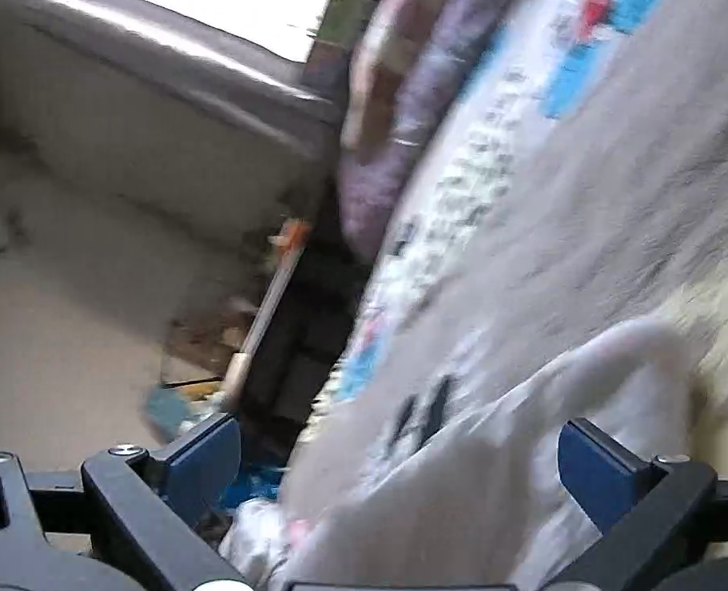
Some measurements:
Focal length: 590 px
the surface at column 109, row 224 z-depth: 93.4 inches.
depth reading for the surface at column 451, row 212: 31.6 inches.
the surface at column 568, row 462 depth from viewpoint: 4.7 inches.
depth of the surface at column 113, row 493: 3.1 inches.
the surface at column 213, row 378 camera distance: 81.8 inches.
depth at the surface at column 707, row 504: 3.0 inches.
the surface at column 680, row 151 depth value: 9.0 inches.
3D distance between the surface at column 213, row 378 and the surface at column 113, row 493: 81.9 inches.
